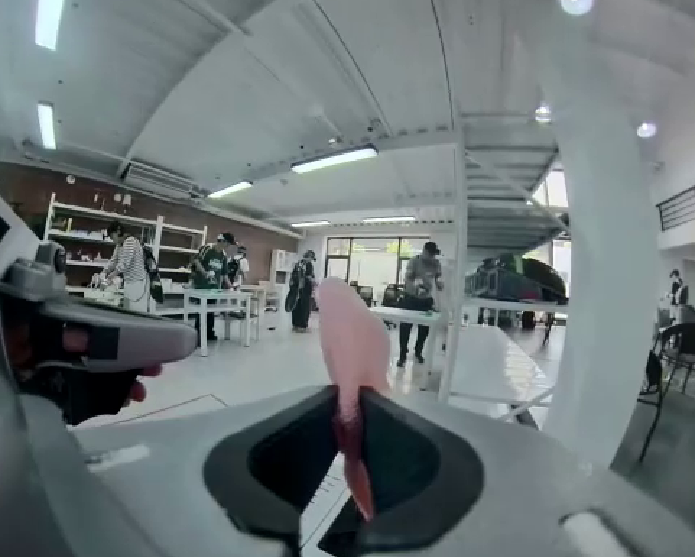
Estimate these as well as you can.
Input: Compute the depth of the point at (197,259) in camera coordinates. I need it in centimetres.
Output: Maybe 270.0 centimetres.
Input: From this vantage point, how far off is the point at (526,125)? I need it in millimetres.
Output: Depth: 720 millimetres.
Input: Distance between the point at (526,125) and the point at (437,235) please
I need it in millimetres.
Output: That's roughly 4154 millimetres.
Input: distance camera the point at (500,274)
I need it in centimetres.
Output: That's 86.7 centimetres.
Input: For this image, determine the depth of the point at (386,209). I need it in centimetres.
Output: 430.9 centimetres from the camera.
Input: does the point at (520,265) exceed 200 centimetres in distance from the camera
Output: no
